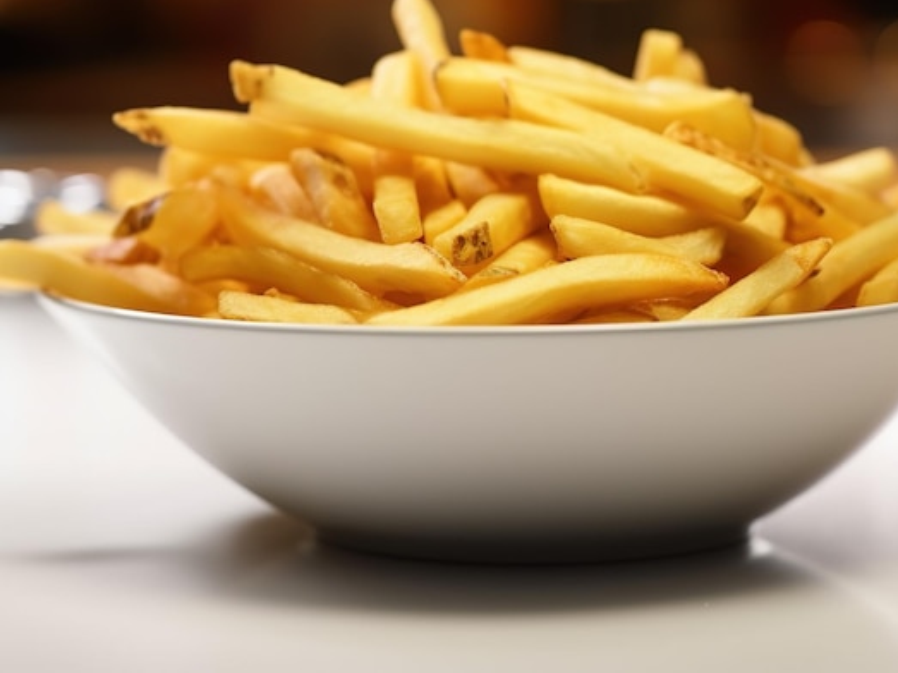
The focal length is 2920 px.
Less than 100 cm between the lens and the white ceramic bowl near <529, 421>? -> yes
Depth to the french fry near <431, 127>, please. Answer in a sentence. -> The french fry near <431, 127> is at a depth of 60.1 cm.
Measure the french fry near <431, 127> to the bowl foot near <536, 546>, straight line. Answer in a sentence. -> Measured point to point, the french fry near <431, 127> and the bowl foot near <536, 546> are 8.8 cm apart.
